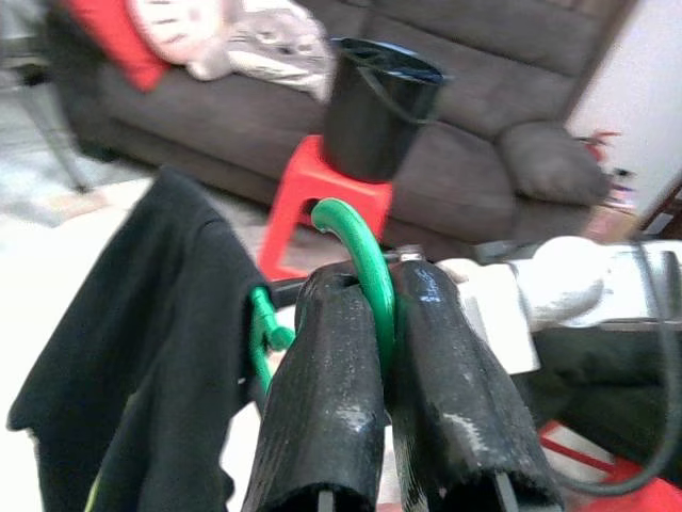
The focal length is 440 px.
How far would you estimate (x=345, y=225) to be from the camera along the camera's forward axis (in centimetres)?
8.8

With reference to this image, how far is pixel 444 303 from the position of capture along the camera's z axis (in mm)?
73

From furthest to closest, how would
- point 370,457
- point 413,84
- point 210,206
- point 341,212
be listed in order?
point 413,84
point 210,206
point 341,212
point 370,457

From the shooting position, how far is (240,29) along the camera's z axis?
1.311 metres

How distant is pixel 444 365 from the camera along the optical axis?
0.201 feet

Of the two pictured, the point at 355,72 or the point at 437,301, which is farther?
the point at 355,72

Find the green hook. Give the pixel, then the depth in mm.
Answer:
(361,256), 82 mm

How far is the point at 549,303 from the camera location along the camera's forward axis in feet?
0.972

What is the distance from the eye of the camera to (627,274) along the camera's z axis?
31.5cm

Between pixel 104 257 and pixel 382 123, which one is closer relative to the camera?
pixel 104 257

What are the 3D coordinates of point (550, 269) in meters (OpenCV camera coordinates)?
(0.145, 0.011, 0.303)

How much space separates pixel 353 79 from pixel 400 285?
0.914 m

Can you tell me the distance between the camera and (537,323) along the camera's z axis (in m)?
0.300

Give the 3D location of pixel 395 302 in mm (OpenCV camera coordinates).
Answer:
(9, 9, 78)

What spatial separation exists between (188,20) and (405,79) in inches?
30.03

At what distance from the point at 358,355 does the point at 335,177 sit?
1.001 metres

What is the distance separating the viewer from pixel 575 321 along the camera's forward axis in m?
0.311

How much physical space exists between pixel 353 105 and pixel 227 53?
60.8 centimetres
